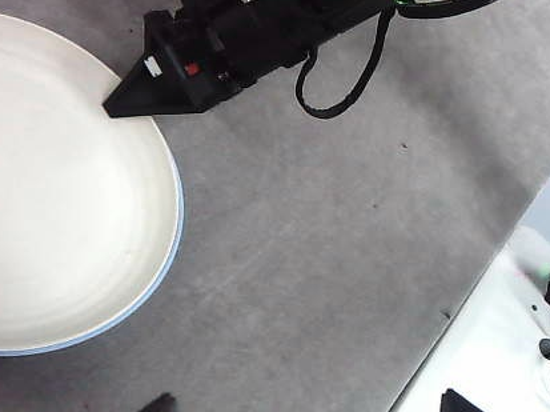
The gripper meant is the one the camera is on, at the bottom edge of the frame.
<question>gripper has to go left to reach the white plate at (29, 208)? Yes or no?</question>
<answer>yes</answer>
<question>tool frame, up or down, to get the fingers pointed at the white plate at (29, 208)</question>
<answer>down</answer>
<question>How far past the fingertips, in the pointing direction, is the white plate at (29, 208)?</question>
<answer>roughly 22.7 centimetres</answer>
